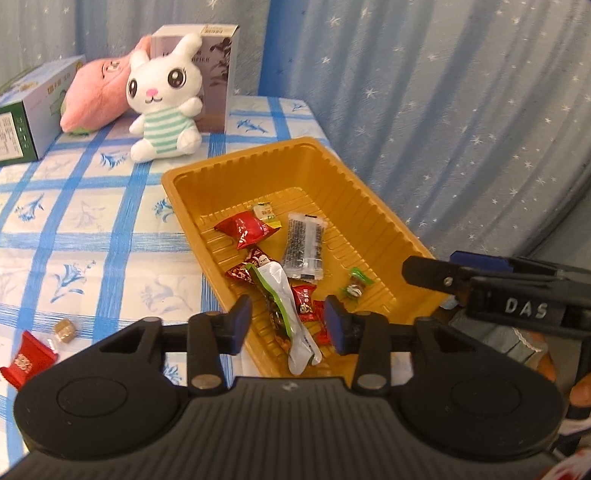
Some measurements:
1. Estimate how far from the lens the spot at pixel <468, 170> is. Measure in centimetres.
~74.5 cm
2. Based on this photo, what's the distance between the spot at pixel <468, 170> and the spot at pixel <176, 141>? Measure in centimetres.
~81.4 cm
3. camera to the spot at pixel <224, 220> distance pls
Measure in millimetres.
~317 mm
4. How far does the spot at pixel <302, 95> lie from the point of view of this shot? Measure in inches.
~25.1 in
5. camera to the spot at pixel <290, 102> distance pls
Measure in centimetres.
~60.8 cm
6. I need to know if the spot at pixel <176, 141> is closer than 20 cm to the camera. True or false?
false
